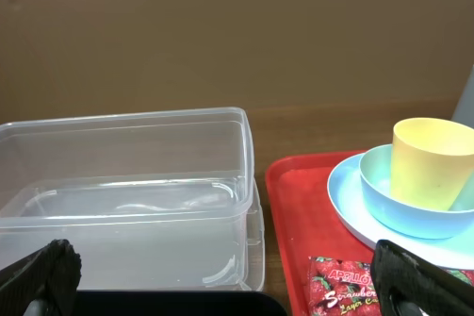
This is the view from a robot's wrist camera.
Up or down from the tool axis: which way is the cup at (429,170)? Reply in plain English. In the end effector's frame, the vertical direction toward the cup at (429,170) is down.
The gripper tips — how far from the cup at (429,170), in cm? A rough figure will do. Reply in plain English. The distance from the fingertips to the cup at (429,170) is 27 cm.
